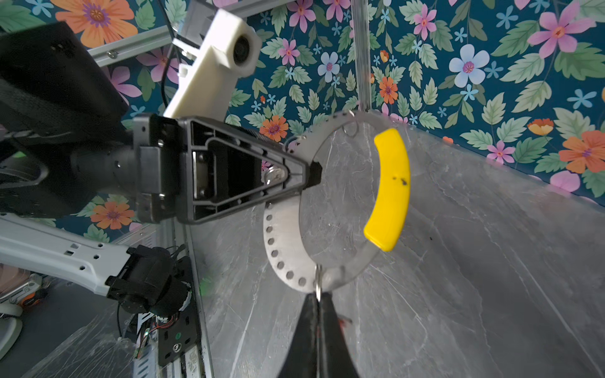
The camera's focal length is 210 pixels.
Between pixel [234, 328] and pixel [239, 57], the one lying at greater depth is pixel [234, 328].
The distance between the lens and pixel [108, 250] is 33.3 cm.
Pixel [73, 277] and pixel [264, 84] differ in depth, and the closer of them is pixel [73, 277].
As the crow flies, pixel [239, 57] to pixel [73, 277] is 38.6 cm.
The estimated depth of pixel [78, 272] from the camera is 30.2 cm.
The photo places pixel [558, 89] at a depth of 39.3 cm.
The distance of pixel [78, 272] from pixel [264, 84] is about 55.5 cm.
